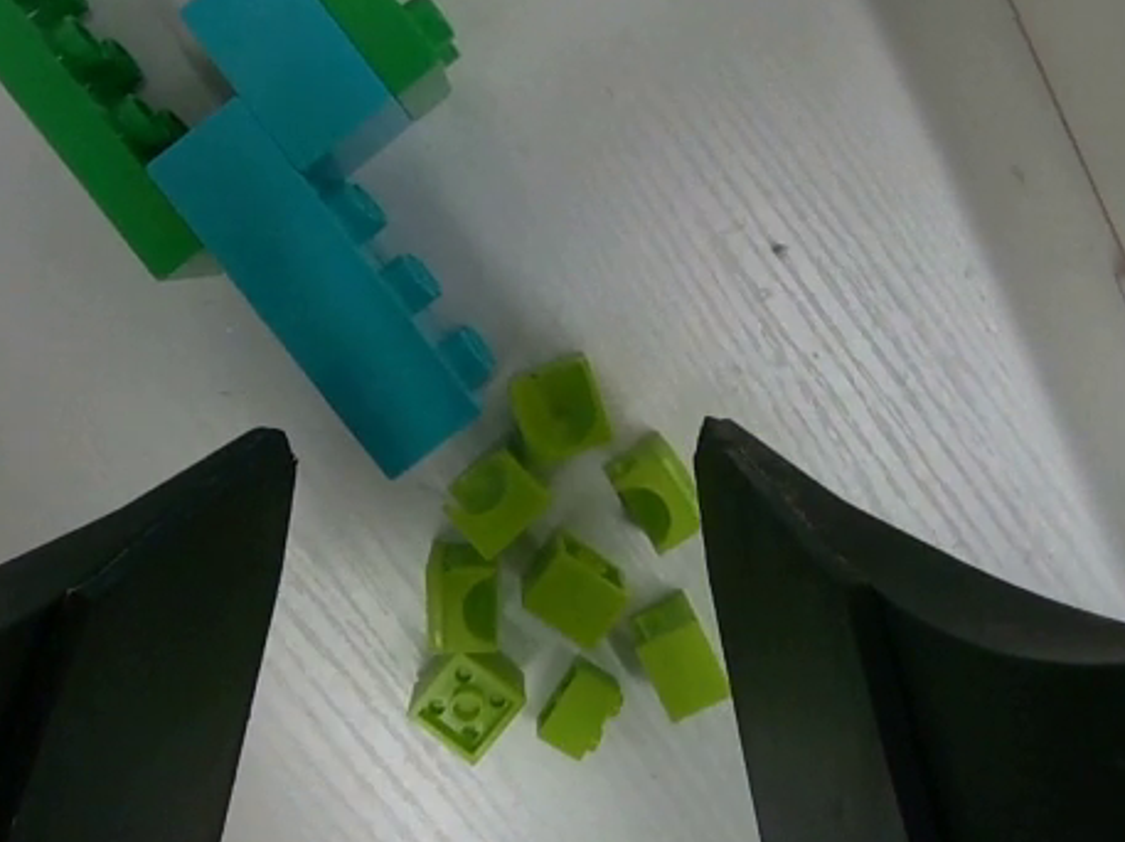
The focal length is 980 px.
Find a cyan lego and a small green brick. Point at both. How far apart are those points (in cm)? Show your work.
Cyan lego: at (284, 240), depth ≈ 15.2 cm
Small green brick: at (683, 668), depth ≈ 17.7 cm
Gap in the image plane ≈ 10.1 cm
Depth gap = 17.7 - 15.2 = 2.5 cm
Total distance = √(gap in the image plane² + depth gap²) = √(10.1² + 2.5²) = 10.4 cm
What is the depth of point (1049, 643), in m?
0.065
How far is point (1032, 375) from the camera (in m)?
0.188
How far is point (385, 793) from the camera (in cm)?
19.2
